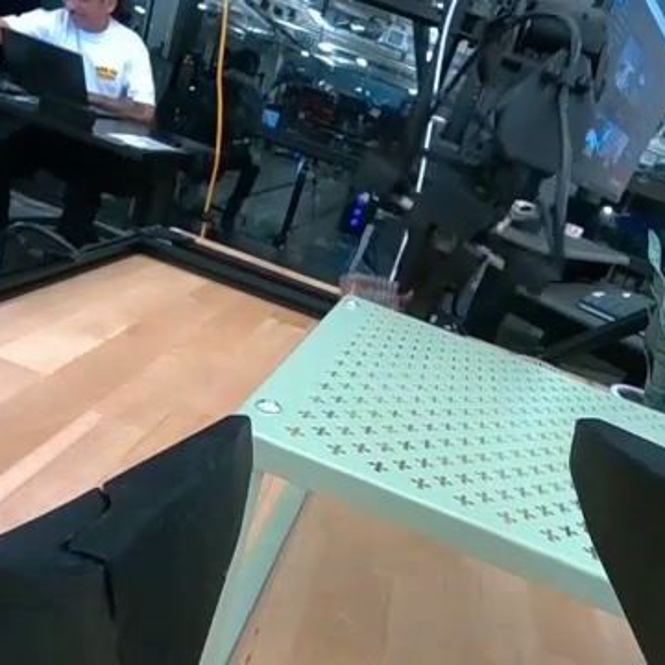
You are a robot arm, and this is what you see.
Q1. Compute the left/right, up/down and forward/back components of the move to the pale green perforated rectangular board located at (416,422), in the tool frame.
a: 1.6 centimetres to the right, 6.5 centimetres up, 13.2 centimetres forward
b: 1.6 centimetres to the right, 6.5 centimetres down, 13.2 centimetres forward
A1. b

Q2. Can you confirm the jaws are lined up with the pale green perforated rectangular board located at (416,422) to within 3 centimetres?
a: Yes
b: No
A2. b

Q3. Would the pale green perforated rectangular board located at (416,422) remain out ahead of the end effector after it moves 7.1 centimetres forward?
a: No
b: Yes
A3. b

